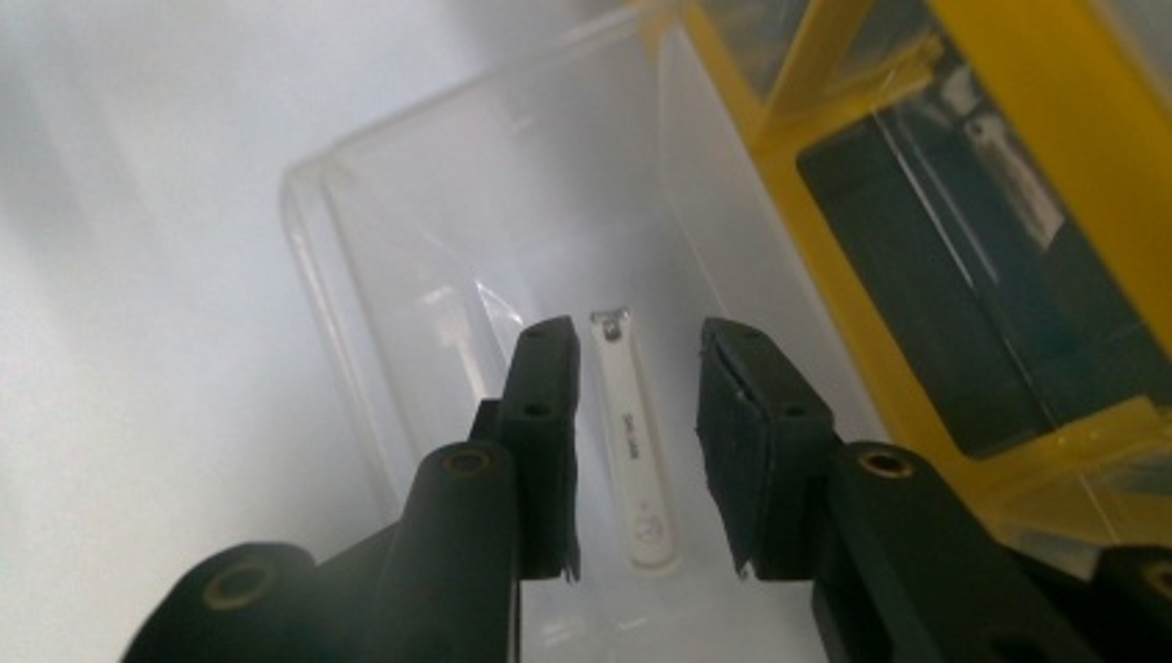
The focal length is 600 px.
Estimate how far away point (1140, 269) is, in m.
0.08
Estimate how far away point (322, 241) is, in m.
0.21
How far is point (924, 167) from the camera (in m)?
0.17
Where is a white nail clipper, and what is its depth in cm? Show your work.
Pixel: (631, 446)
Endpoints: (604, 313), (656, 571)
Size in the image = √((656 - 604)² + (571 - 313)²) = 263 px
Physical size ≈ 6.8 cm
Distance from the camera = focal length · physical size / size in the image = 600 · 6.8 / 263 = 15.5 cm
